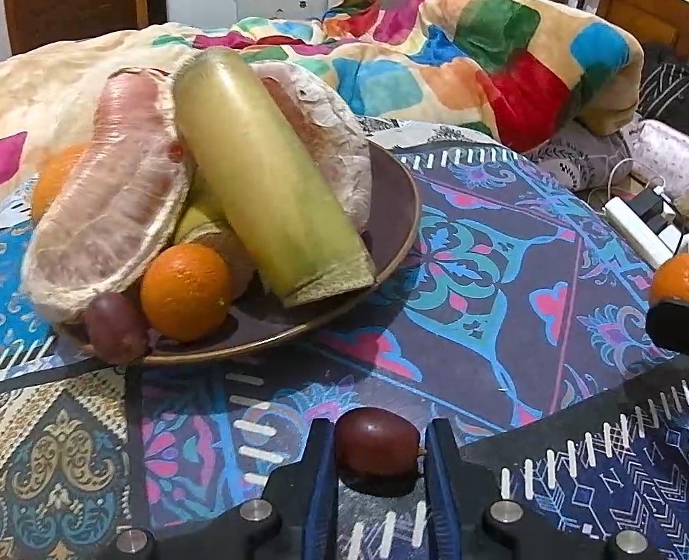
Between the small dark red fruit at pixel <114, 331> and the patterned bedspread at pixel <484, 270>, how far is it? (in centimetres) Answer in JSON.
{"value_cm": 15.9}
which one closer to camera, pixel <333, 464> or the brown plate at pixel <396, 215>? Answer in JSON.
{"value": "pixel <333, 464>"}
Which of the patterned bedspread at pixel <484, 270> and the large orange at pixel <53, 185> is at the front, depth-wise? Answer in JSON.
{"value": "large orange"}
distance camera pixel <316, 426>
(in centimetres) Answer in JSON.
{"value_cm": 11.1}
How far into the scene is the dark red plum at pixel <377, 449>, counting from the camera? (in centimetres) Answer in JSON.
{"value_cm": 10.7}
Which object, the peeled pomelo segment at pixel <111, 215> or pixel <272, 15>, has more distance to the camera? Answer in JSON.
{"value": "pixel <272, 15>"}
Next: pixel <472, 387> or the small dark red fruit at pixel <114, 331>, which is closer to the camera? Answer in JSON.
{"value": "small dark red fruit at pixel <114, 331>"}
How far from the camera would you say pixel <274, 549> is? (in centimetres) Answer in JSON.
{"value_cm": 6.6}
